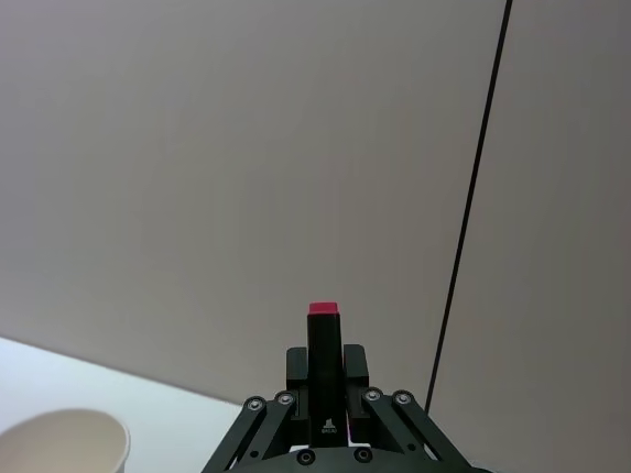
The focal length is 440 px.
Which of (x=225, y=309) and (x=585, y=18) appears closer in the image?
(x=585, y=18)

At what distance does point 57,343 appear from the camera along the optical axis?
53.9 cm

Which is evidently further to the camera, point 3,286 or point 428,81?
point 3,286

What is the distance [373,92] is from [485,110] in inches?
3.42

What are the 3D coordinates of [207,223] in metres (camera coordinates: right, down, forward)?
(-0.107, -0.013, 0.429)

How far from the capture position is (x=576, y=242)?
0.336 m

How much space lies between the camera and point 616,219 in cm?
32.3

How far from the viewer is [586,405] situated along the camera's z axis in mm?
371

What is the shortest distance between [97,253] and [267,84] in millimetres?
274

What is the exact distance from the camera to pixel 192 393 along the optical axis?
0.494m

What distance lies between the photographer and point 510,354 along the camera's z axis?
1.241 feet

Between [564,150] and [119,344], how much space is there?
49.7 centimetres

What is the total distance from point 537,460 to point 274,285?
0.294 meters

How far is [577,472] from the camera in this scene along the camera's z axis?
1.285 feet

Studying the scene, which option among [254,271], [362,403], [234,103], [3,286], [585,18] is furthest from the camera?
[3,286]

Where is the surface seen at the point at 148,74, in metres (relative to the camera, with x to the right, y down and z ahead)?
(-0.156, -0.151, 0.399)

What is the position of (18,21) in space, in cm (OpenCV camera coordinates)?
(-29.3, -21.2, 42.0)

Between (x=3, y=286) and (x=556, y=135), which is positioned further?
(x=3, y=286)

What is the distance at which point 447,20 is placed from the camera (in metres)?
0.318

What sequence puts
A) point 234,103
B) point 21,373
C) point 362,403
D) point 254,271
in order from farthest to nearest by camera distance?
point 21,373
point 254,271
point 234,103
point 362,403

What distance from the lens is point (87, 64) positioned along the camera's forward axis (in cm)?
41.4

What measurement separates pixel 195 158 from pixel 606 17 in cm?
34.2
